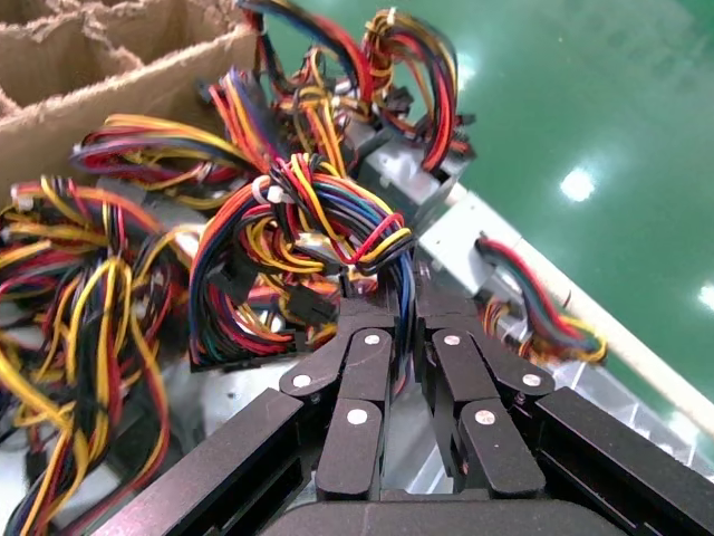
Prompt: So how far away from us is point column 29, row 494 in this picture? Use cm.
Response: 19.9

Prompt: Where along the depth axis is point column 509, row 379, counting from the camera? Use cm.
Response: 10.2

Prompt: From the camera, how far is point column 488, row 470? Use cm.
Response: 7.6

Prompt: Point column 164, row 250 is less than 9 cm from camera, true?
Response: No

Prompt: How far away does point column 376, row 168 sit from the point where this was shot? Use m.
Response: 0.410

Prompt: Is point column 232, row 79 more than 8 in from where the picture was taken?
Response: Yes

